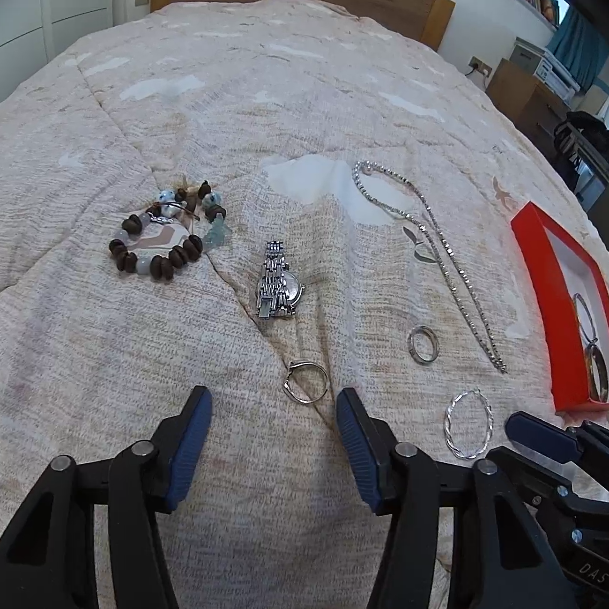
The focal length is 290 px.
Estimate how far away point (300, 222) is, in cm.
15.8
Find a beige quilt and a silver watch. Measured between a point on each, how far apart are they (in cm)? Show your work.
Beige quilt: at (29, 354), depth ≈ 10.5 cm
Silver watch: at (279, 288), depth ≈ 14.0 cm
Gap in the image plane ≈ 12.9 cm
Depth gap = 14.0 - 10.5 = 3.5 cm
Total distance = √(gap in the image plane² + depth gap²) = √(12.9² + 3.5²) = 13.4 cm
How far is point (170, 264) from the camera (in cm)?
13.0
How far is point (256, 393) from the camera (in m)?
0.123
